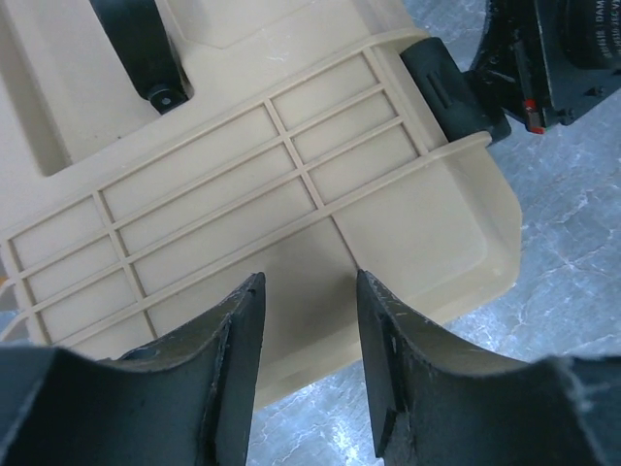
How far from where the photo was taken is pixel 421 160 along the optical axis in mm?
152

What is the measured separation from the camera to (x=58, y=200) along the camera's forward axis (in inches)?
6.52

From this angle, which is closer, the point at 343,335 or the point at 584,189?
the point at 343,335

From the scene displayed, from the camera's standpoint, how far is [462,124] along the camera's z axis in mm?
167

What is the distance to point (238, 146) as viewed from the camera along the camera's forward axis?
6.31 inches

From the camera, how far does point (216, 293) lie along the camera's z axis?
0.156 metres

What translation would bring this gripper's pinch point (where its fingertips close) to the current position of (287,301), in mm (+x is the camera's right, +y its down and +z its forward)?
(-9, 7, 4)

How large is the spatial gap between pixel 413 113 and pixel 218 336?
117mm

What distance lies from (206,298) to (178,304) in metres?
0.012

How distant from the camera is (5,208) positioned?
169 mm

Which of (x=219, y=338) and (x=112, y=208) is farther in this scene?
(x=112, y=208)

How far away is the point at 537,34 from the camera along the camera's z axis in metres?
0.163

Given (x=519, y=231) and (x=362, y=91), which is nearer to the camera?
(x=362, y=91)

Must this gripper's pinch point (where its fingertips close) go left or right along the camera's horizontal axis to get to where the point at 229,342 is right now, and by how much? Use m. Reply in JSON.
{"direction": "left", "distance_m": 0.018}

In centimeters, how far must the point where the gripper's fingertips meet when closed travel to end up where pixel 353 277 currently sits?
1.7

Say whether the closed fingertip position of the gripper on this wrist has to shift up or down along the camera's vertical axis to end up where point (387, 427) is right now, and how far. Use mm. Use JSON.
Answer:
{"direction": "down", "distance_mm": 24}

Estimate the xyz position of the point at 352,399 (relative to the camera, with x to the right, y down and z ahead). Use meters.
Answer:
(0.034, 0.155, 0.356)

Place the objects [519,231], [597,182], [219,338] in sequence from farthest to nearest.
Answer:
[597,182] > [519,231] > [219,338]

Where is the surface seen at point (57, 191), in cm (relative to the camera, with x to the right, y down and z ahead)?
(-11.4, -1.9, 16.6)

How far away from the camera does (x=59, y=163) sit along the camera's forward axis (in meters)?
0.180

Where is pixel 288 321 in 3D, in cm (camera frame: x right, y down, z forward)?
(-1.1, 3.5, 15.2)

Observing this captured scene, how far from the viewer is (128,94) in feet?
0.617

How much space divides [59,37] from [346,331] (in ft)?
0.663

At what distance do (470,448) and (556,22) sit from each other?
0.183m

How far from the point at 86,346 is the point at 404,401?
143 millimetres

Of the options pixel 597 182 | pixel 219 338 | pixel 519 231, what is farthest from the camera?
pixel 597 182
